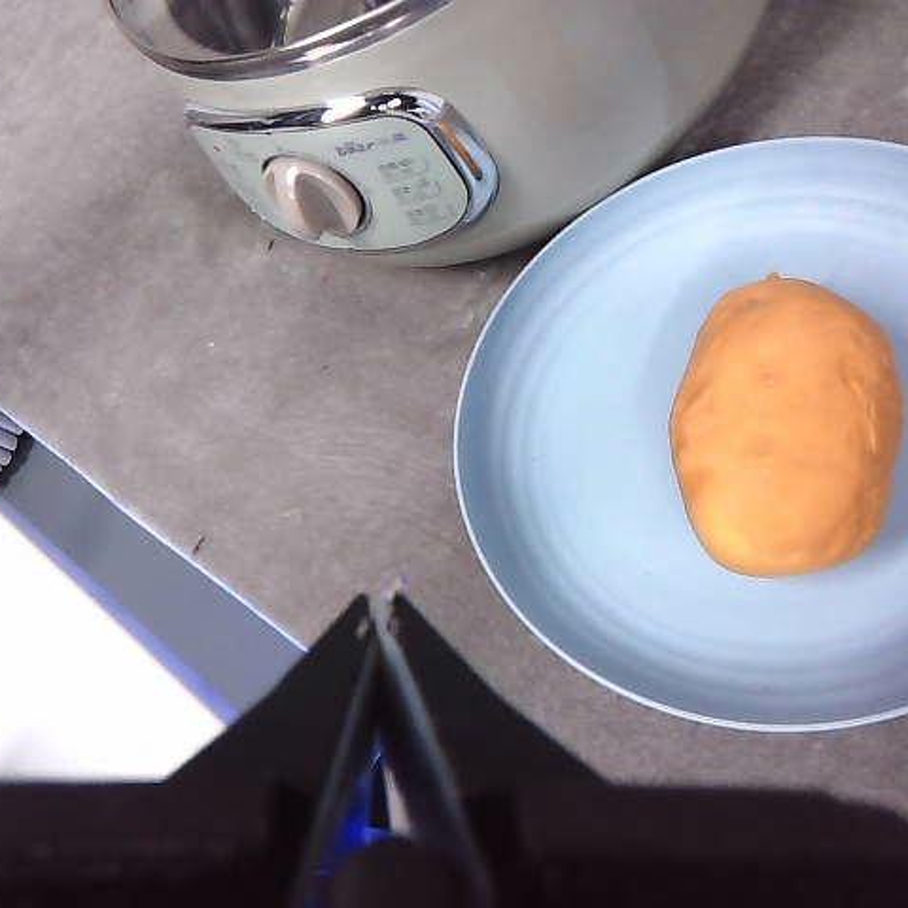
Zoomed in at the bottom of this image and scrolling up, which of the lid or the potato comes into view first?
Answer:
the potato
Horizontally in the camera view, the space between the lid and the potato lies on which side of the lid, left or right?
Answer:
right
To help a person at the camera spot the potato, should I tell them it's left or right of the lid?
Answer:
right
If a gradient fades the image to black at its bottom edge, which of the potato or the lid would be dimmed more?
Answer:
the potato
